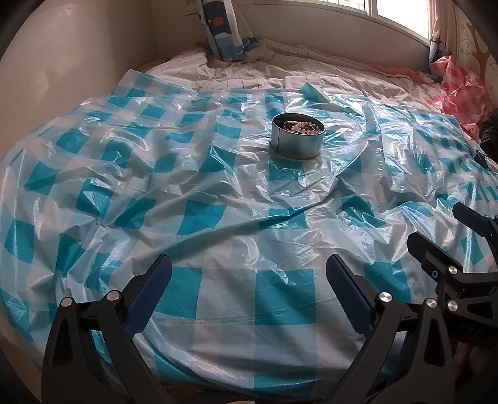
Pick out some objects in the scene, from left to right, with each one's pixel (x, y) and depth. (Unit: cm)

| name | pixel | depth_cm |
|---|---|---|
| striped bed sheet | [273, 64] | 82.4 |
| round metal tin | [288, 144] | 31.1 |

